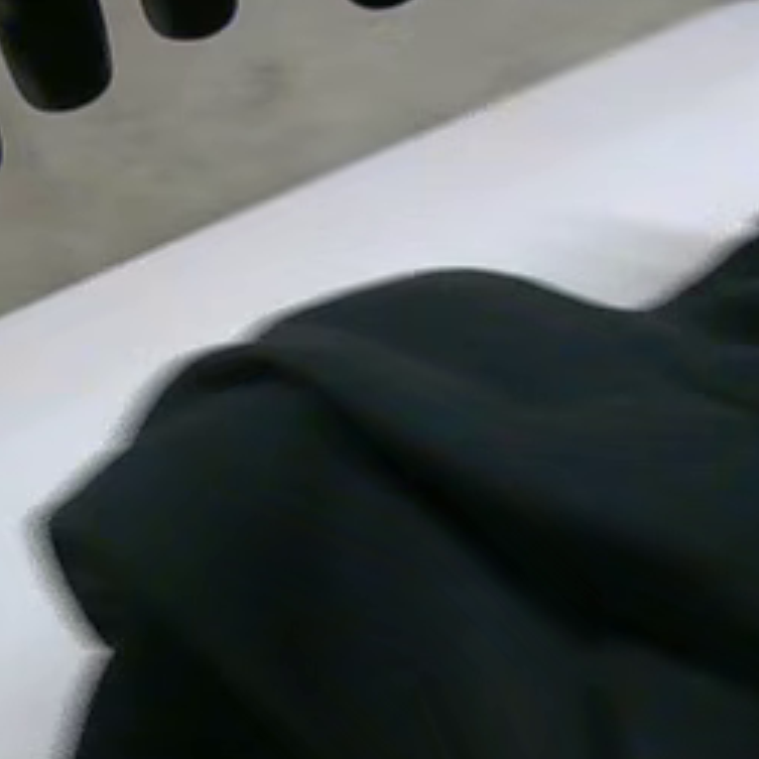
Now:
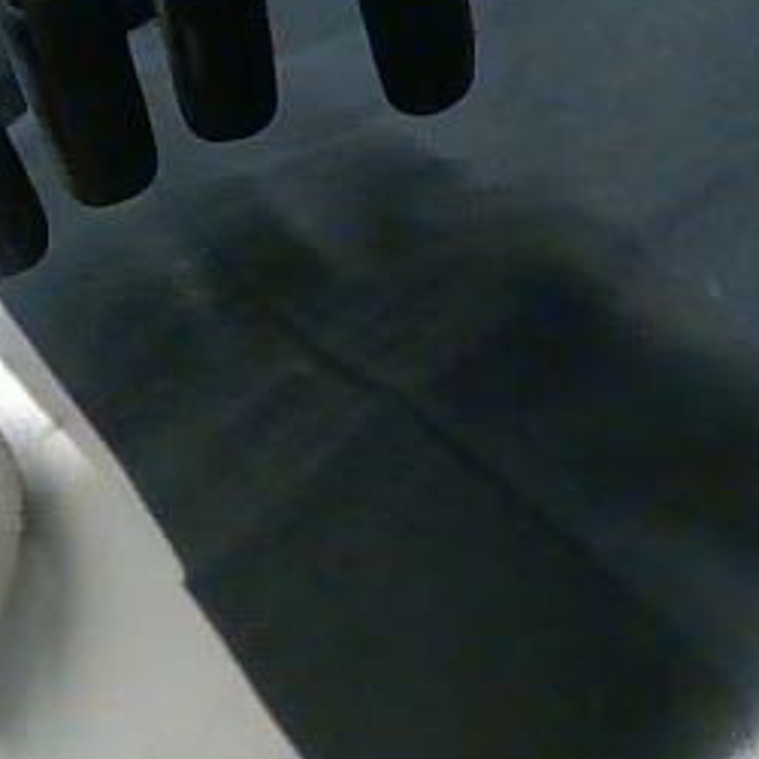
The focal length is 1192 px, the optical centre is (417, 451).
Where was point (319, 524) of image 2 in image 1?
out of view
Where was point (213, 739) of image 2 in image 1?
out of view
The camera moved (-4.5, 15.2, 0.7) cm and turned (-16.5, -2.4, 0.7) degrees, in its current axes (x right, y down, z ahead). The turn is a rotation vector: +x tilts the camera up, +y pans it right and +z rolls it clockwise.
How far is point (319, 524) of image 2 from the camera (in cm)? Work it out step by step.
Match in image 1: out of view, so can't triangulate
Estimated depth ~ 15.6 cm
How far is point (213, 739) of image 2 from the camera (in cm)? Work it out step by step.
Match in image 1: out of view, so can't triangulate
Estimated depth ~ 15.0 cm
